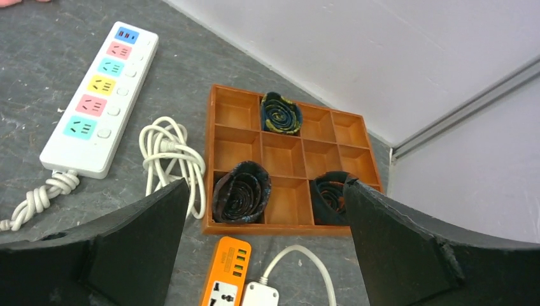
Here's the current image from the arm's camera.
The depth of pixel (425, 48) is 52.9cm.
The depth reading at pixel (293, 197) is 49.8cm.
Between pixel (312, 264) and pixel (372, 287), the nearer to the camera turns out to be pixel (372, 287).
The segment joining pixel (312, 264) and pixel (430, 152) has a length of 37.8cm.
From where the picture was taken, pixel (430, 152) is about 61.8cm away.
